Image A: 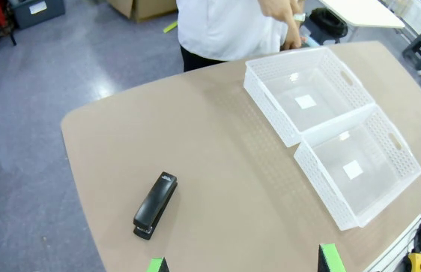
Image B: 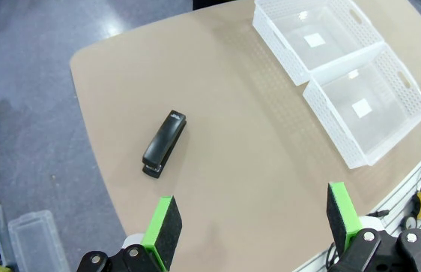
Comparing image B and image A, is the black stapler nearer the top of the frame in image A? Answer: no
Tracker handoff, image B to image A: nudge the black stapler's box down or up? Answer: down
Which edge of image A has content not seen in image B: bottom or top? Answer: top
